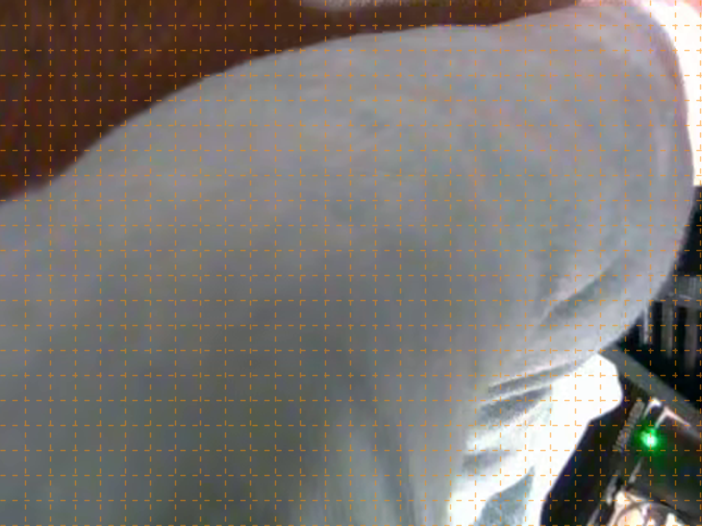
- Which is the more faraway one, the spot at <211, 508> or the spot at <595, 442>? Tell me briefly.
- It's the spot at <595, 442>.
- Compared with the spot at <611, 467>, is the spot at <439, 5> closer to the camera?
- Yes.
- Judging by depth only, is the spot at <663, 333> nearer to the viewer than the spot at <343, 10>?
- No.
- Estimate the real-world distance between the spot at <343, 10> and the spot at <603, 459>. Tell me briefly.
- It's about 41.5 centimeters.
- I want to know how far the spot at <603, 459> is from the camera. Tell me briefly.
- Roughly 41.2 centimeters.
